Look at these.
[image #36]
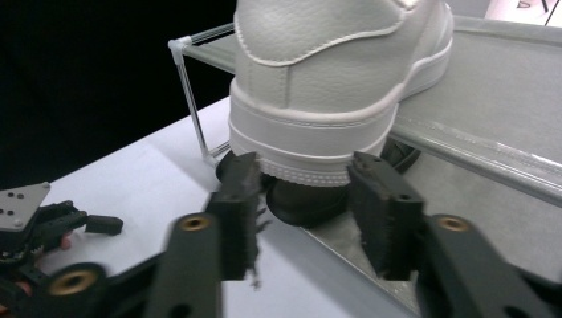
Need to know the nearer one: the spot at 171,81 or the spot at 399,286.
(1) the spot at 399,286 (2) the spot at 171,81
(1) the spot at 399,286
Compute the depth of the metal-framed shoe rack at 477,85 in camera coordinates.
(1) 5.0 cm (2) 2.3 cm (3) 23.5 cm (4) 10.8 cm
(3) 23.5 cm
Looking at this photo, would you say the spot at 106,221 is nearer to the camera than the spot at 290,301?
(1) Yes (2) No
(2) No
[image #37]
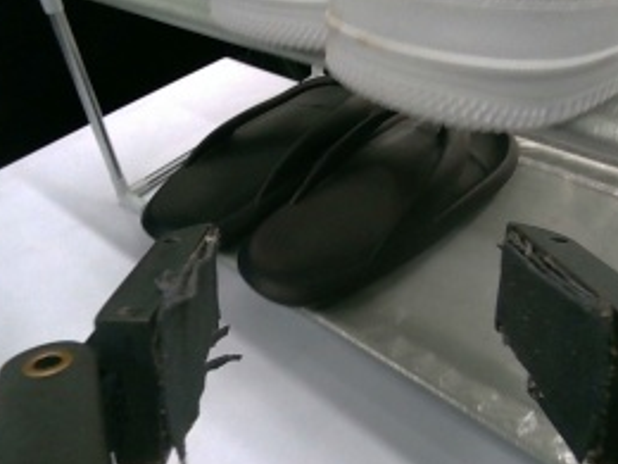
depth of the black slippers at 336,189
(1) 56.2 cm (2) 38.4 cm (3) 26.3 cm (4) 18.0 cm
(2) 38.4 cm
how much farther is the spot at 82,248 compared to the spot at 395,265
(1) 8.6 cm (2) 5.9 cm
(2) 5.9 cm
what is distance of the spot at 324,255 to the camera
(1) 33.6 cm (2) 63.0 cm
(1) 33.6 cm
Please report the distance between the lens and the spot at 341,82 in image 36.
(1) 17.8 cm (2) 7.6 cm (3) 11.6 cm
(1) 17.8 cm
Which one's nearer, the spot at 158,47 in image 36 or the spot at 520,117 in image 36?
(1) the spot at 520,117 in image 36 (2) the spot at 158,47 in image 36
(1) the spot at 520,117 in image 36
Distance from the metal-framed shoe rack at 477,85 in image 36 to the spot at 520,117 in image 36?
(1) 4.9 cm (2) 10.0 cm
(1) 4.9 cm
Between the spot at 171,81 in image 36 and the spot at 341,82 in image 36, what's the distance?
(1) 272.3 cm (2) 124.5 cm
(2) 124.5 cm
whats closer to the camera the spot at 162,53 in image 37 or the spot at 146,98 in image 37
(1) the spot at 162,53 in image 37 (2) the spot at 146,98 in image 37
(2) the spot at 146,98 in image 37
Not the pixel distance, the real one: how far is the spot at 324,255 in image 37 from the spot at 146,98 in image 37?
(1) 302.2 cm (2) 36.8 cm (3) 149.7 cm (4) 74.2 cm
(2) 36.8 cm
